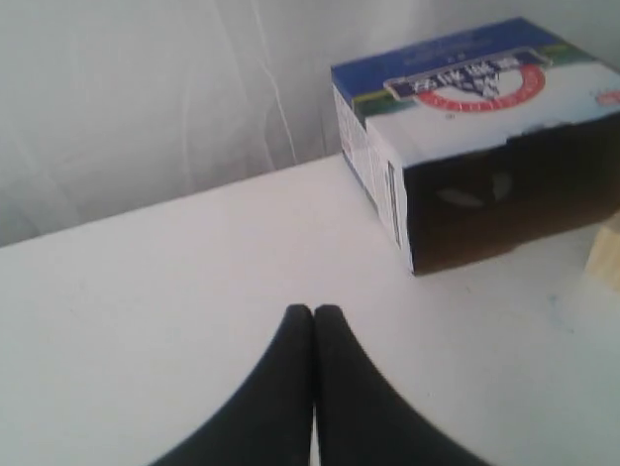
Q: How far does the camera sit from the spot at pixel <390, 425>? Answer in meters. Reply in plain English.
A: Roughly 0.071 meters from the viewpoint.
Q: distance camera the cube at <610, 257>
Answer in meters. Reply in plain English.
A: Approximately 0.415 meters.
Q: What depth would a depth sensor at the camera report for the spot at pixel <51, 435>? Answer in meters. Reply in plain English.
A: Estimated at 0.416 meters.
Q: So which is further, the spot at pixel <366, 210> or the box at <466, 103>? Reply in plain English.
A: I think the spot at pixel <366, 210>.
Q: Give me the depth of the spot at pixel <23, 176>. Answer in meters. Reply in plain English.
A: About 0.611 meters.
